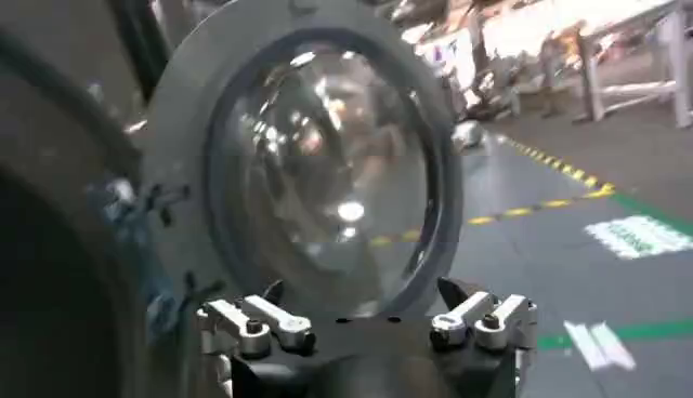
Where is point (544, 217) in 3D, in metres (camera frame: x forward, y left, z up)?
(1.636, -0.904, -0.066)

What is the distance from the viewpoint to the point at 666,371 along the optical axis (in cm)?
70.3

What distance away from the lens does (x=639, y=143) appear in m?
2.309

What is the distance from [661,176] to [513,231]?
773 millimetres

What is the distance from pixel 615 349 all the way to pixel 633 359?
0.130ft

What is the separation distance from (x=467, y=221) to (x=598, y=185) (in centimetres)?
67.5

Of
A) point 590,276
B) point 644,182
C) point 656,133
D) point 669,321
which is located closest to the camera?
point 669,321

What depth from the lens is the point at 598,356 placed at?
2.584ft

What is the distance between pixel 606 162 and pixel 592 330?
1699 millimetres

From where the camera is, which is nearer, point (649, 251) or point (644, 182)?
point (649, 251)

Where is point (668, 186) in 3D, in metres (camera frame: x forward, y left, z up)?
(1.534, -1.389, 0.074)

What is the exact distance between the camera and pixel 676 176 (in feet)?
5.286

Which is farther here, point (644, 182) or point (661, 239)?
point (644, 182)

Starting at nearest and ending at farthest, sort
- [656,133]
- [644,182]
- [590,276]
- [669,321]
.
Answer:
[669,321] < [590,276] < [644,182] < [656,133]

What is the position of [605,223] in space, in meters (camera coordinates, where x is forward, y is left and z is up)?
(1.390, -1.013, -0.077)

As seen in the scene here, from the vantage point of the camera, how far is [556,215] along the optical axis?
1.618m

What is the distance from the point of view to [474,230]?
5.782 ft

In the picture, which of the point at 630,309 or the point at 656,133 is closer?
the point at 630,309

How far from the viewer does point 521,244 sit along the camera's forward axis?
143.8cm

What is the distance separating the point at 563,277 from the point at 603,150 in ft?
5.796

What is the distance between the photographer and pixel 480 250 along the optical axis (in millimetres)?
1520

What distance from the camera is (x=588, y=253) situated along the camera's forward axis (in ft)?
3.980

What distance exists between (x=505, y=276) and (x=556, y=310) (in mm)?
267
